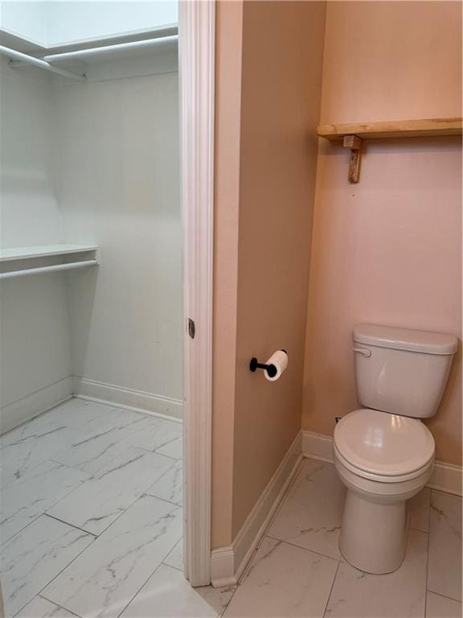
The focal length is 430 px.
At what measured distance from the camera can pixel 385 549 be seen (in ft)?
5.17

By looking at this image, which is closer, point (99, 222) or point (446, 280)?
point (446, 280)

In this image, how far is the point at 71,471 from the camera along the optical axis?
6.84ft

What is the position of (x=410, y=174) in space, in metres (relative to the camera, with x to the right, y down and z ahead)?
(0.74, -0.56, 1.80)

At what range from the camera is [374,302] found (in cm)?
196

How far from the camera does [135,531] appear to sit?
68.3 inches

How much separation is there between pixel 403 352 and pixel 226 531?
0.98 metres

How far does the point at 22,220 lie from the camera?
237 centimetres

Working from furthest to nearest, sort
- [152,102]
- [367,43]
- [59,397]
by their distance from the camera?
1. [59,397]
2. [152,102]
3. [367,43]

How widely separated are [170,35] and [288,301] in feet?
4.29

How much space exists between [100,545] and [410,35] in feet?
7.57

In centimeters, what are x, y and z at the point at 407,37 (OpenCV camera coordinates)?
(69, -106, 168)

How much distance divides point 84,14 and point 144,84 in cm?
47

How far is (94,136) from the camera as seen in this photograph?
7.85 ft

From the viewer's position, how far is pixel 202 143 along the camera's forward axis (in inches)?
45.0

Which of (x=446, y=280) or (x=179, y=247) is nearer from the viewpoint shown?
(x=446, y=280)

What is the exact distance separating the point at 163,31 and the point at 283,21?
0.79m

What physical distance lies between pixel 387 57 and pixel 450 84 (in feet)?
0.88

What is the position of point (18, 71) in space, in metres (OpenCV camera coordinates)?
(-1.09, -1.21, 2.20)

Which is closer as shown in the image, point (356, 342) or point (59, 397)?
point (356, 342)

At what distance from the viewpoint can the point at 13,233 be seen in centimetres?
231

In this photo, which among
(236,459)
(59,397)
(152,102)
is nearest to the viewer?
(236,459)

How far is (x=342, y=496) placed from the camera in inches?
77.5
